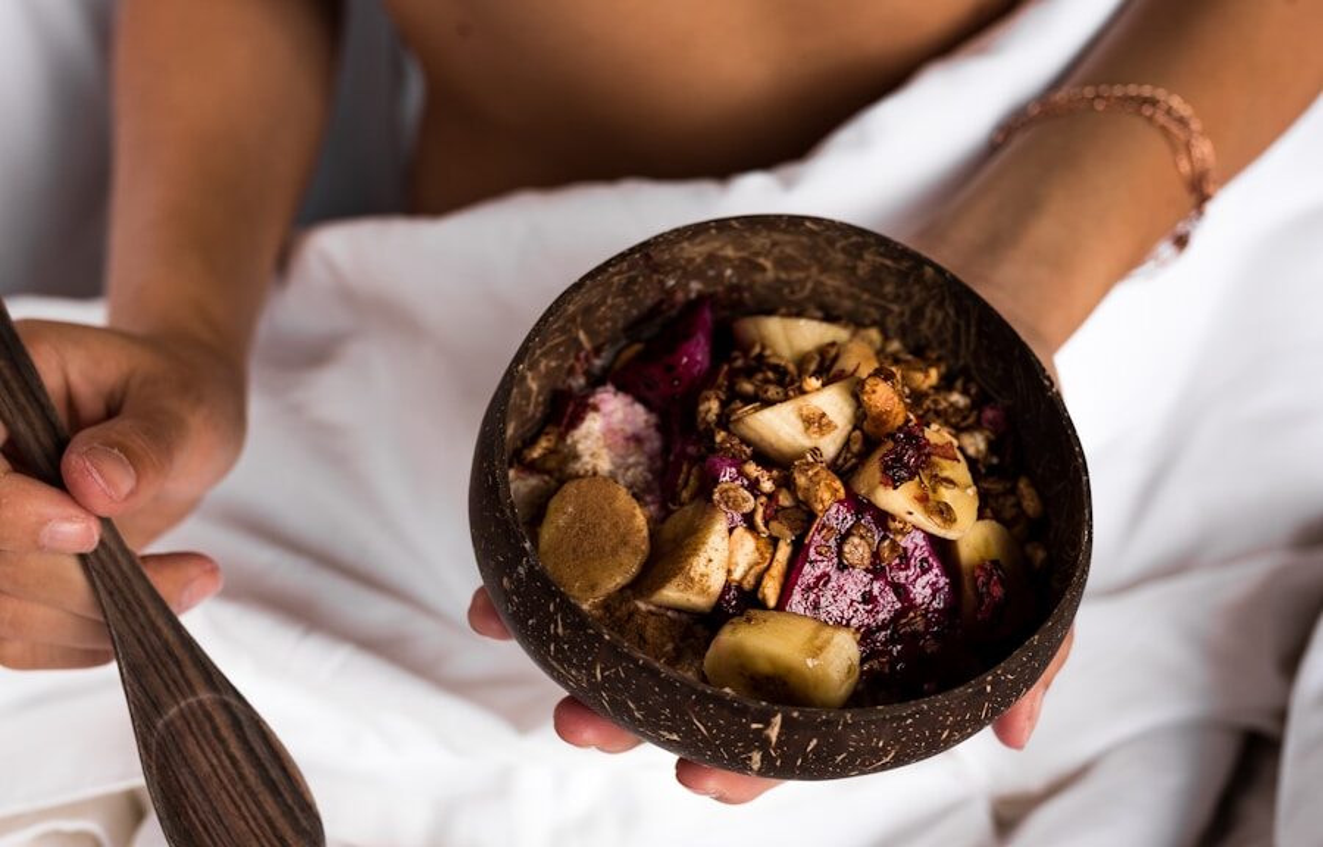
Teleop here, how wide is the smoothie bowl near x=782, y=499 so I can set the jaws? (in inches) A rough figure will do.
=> 5 in, roughly.
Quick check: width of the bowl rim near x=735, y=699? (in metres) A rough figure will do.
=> It's about 0.13 m across.
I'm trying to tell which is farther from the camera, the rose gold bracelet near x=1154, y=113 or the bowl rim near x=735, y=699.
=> The rose gold bracelet is deeper.
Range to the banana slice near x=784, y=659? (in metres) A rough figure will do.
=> Its depth is about 0.41 m.
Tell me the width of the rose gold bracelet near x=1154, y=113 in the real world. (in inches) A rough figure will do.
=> 2 in
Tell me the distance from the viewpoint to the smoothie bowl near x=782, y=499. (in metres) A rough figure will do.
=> Roughly 0.43 m.
